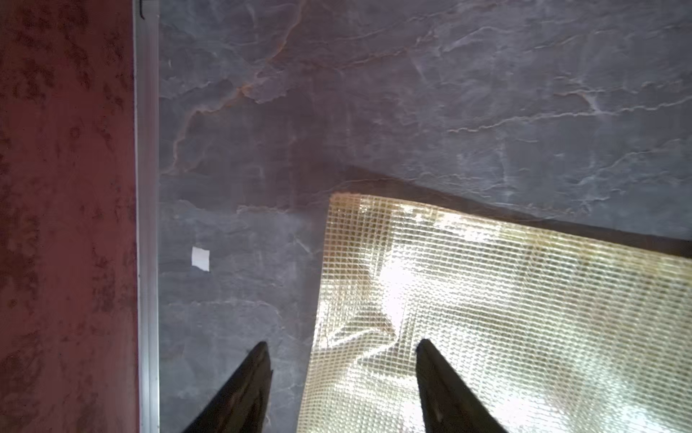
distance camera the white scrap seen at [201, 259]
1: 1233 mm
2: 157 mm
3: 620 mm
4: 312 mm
2
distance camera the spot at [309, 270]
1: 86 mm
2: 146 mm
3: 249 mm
2
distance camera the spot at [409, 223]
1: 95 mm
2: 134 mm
2
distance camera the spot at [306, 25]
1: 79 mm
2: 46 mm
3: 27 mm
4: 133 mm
4
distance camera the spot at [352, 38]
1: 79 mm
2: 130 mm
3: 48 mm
2
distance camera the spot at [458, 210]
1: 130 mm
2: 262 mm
1
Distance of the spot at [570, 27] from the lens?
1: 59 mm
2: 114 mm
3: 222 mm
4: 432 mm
2
